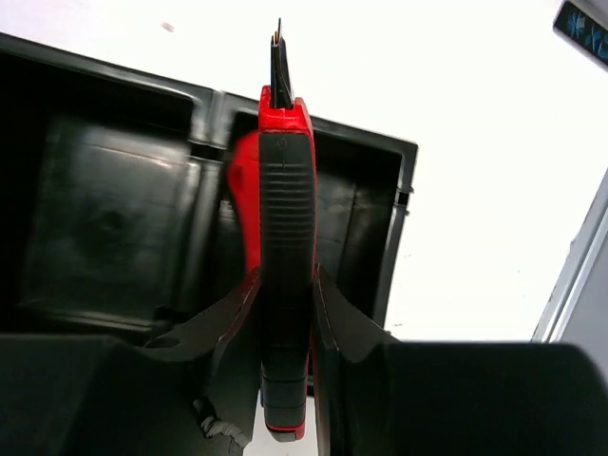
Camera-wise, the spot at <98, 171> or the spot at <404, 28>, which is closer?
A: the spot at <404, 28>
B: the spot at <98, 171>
B

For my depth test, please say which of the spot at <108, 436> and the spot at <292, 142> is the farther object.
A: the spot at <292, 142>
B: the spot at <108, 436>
A

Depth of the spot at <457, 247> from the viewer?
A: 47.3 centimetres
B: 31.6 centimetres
B

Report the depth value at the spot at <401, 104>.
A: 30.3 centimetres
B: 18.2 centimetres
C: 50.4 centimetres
A

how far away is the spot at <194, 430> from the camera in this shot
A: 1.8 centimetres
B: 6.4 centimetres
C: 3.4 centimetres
B

